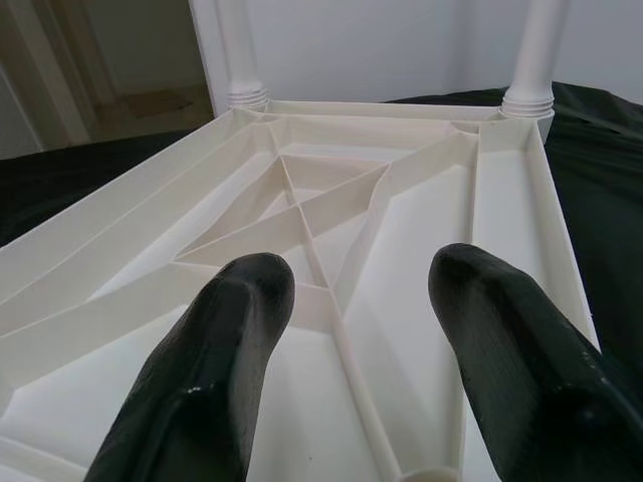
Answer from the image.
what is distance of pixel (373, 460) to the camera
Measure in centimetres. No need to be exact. I'd say 13 cm.
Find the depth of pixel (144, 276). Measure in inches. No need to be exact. That's 8 in.
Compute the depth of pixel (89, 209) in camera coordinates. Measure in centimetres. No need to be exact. Estimated at 26 cm.
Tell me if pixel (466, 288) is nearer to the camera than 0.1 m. yes
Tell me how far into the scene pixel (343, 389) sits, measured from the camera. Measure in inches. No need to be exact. Approximately 6 in.
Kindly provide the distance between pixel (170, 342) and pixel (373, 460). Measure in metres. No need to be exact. Roughly 0.10 m in a straight line.
